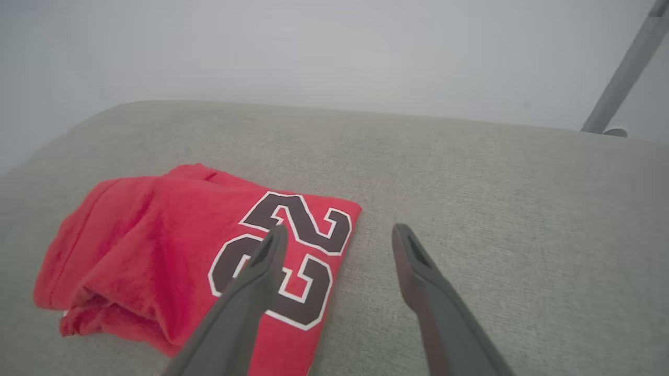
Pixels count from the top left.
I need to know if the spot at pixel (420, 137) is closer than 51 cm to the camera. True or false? True
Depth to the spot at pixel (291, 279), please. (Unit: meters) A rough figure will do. 0.17 m
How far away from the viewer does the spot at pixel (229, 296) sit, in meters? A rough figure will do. 0.07 m
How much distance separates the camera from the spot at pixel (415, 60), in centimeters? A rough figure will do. 47 cm
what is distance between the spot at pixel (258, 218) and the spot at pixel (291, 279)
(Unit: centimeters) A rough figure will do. 6 cm
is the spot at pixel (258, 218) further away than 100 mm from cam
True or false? True
